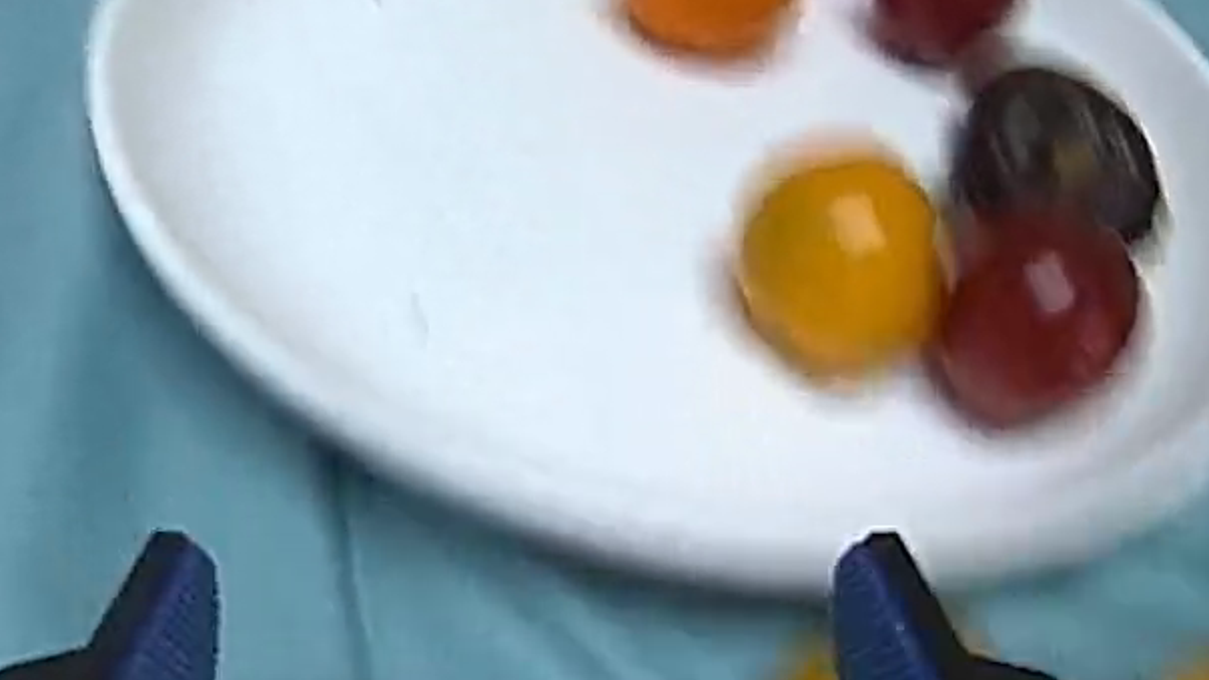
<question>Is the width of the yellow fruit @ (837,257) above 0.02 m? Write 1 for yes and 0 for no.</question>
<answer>1</answer>
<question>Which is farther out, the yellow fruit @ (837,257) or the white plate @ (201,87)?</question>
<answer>the white plate</answer>
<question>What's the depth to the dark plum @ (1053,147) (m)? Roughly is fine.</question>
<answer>roughly 0.23 m</answer>
